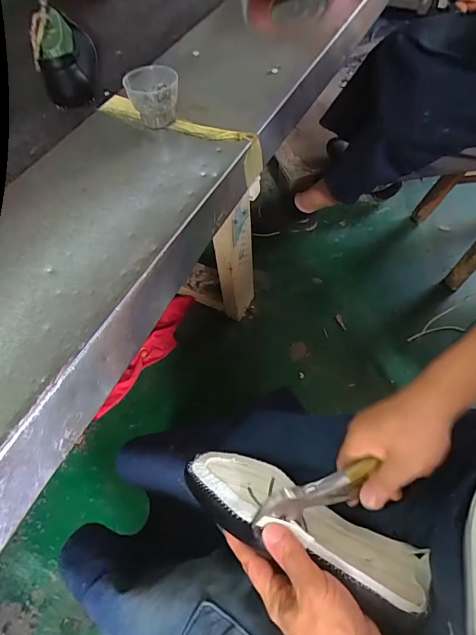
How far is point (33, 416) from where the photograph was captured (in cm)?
30.5

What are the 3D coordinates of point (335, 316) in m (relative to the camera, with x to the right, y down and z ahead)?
(0.283, -0.003, 1.129)

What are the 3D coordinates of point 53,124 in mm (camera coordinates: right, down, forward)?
(-274, -287, 579)

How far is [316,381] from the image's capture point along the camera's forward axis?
1.030 metres

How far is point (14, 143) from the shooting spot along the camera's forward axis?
1.903 feet

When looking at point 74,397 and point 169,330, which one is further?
point 169,330

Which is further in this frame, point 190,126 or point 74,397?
point 190,126

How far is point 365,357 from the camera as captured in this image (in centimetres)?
106.9

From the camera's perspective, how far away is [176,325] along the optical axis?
1120 millimetres

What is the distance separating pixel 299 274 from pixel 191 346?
401 millimetres

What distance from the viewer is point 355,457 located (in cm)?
35.9

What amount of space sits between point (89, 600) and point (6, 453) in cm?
25.9

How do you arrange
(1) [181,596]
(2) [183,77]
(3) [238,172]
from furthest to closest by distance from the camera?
(2) [183,77] → (3) [238,172] → (1) [181,596]

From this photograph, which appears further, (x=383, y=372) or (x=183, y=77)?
(x=383, y=372)

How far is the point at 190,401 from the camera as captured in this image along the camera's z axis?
1063 millimetres

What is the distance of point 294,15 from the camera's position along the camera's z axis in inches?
27.14

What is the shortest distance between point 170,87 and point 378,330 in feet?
2.833

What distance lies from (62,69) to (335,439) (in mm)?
621

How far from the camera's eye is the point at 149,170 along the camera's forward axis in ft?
1.483

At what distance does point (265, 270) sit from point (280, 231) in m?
0.171

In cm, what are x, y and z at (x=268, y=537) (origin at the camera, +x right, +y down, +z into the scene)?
(2.6, 19.1, 33.8)

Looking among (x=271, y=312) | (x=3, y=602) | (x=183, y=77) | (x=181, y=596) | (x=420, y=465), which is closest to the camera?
(x=420, y=465)

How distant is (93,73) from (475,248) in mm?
983
